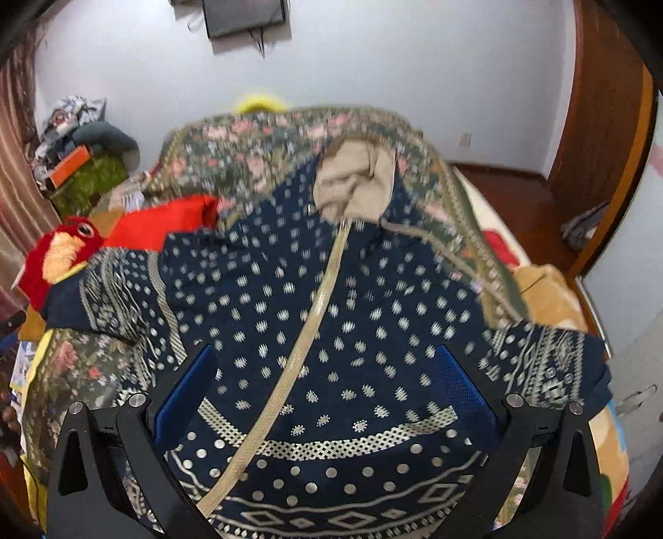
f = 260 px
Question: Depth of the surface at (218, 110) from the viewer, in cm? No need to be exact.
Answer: 114 cm

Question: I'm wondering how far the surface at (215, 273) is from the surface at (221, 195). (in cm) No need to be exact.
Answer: 30 cm

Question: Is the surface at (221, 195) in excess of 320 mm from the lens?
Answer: yep

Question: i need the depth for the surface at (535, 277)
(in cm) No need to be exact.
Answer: 27 cm

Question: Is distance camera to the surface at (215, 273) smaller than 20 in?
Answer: yep

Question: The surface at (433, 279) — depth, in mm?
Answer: 271 mm

